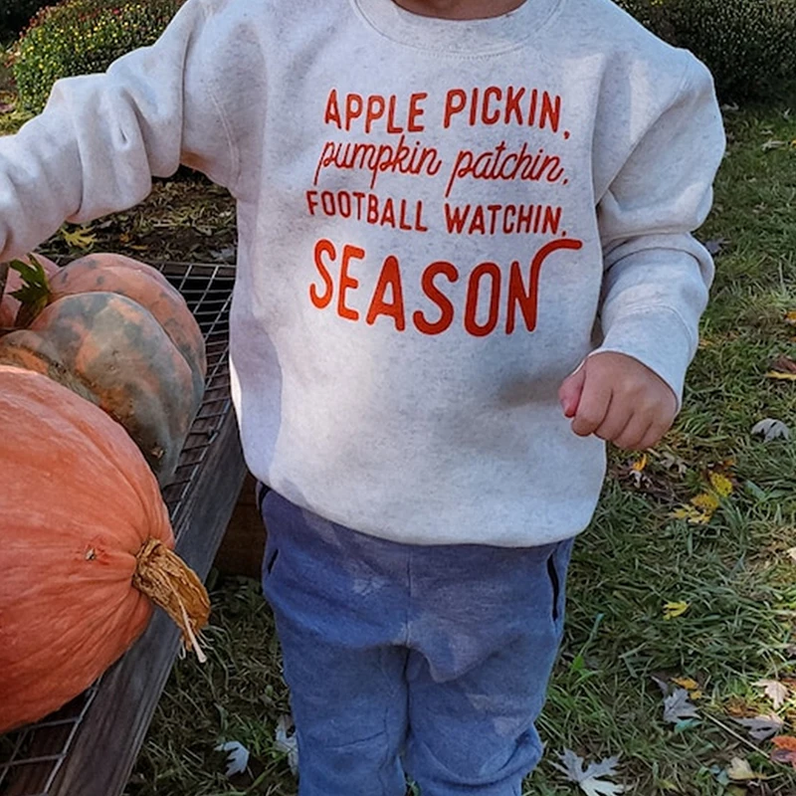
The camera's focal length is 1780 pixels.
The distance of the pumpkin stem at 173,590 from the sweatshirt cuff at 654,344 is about 38 centimetres.
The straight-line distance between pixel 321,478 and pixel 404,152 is 24 centimetres.
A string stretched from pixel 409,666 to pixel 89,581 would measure 31 centimetres.
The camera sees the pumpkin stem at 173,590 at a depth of 124 centimetres.
